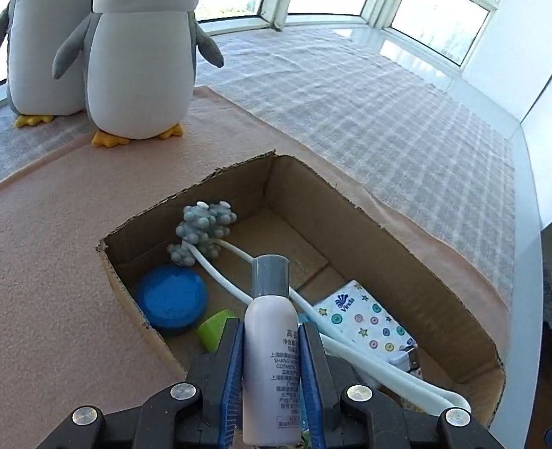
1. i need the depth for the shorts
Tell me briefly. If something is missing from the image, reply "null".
null
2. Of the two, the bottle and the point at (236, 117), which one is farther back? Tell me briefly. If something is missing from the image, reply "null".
Looks like the point at (236, 117).
